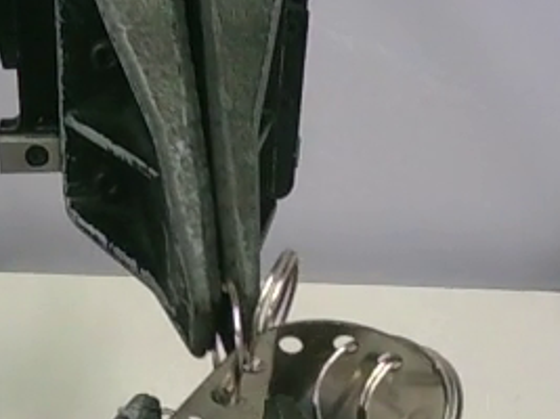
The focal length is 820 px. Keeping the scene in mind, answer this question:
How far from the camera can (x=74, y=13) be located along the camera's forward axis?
18.5 cm

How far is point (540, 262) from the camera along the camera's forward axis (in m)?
0.99

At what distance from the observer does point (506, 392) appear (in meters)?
0.77

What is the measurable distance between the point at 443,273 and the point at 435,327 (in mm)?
143

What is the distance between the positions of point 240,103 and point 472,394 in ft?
2.15

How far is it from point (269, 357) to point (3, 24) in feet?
0.62

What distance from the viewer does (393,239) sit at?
92.8 cm

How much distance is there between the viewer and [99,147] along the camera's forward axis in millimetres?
192

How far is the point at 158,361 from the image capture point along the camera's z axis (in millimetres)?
714

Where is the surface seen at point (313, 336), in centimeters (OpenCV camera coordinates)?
(0.6, 2.3, 14.9)

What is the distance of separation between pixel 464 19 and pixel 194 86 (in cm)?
69.2

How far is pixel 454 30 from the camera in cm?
81.1

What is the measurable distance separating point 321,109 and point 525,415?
0.35 metres

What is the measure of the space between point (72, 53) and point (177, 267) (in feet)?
0.22

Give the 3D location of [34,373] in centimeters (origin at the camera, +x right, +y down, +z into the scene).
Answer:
(-20.9, 13.9, 67.0)

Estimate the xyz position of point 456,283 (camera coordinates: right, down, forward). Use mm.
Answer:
(207, 90, 980)

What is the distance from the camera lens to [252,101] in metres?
0.16

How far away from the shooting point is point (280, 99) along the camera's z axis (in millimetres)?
202
